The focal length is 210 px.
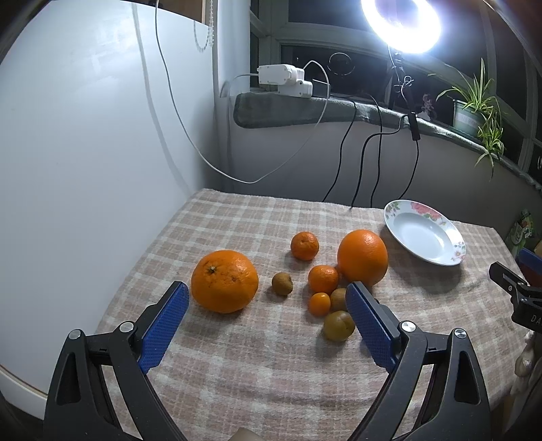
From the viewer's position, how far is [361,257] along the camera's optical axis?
0.703 feet

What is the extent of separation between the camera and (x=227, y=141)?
0.500 metres

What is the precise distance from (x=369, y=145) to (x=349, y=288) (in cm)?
44.8

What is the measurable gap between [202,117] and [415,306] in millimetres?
518

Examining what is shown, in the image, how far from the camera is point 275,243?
0.307 meters

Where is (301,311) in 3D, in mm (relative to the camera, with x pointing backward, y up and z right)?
(-217, -95, 39)

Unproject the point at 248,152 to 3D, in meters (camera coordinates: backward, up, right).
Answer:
(-0.510, 0.187, -0.049)

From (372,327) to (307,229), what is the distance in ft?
0.857

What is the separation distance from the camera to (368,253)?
21.2 centimetres

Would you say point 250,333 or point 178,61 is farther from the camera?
point 178,61

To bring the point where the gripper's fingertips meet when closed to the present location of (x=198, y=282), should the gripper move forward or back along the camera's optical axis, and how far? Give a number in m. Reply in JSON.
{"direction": "forward", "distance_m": 0.066}

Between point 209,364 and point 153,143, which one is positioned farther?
point 153,143

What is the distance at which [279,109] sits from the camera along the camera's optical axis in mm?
427

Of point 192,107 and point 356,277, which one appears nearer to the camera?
point 356,277

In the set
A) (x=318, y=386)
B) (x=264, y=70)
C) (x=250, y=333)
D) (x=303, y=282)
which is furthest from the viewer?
(x=264, y=70)

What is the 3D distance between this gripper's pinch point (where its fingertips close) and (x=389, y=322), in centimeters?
8.0

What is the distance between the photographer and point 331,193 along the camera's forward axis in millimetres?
528

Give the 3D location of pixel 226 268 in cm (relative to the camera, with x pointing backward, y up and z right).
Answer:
(-20.0, -4.2, -4.0)

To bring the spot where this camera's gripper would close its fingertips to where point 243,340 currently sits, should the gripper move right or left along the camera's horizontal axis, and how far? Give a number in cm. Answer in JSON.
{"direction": "left", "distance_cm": 2.4}

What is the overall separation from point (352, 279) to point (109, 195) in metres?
0.312

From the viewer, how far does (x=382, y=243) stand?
224 millimetres

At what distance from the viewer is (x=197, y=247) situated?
298mm

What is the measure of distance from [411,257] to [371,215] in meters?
0.122

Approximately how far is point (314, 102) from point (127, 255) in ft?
1.536

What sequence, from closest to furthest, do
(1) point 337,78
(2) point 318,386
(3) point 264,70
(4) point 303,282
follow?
(2) point 318,386, (4) point 303,282, (3) point 264,70, (1) point 337,78

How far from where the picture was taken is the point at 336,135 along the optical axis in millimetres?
438

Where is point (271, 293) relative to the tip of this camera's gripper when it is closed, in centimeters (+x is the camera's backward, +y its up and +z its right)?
(-10.6, -4.5, 0.6)
